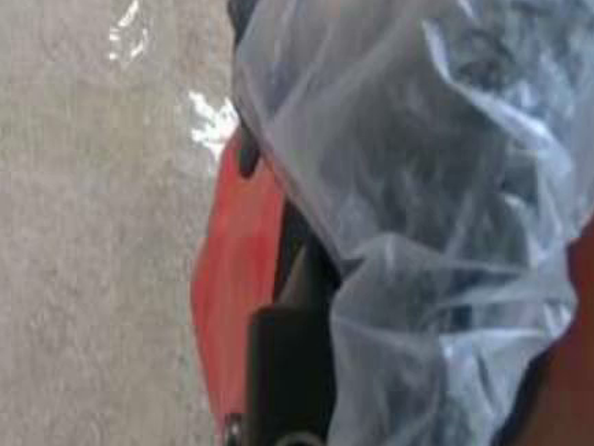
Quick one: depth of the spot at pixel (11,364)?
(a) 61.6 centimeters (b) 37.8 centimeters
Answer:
b
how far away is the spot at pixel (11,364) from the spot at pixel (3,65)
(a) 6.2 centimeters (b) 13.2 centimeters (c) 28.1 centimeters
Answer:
b
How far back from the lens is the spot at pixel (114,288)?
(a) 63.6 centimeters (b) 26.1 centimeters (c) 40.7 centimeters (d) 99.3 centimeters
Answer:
c
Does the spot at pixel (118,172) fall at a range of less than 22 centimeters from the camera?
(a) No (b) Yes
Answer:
a
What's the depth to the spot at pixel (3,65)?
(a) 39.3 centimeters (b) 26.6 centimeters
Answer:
a
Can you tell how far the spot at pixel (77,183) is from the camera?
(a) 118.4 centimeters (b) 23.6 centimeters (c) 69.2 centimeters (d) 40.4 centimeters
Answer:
d
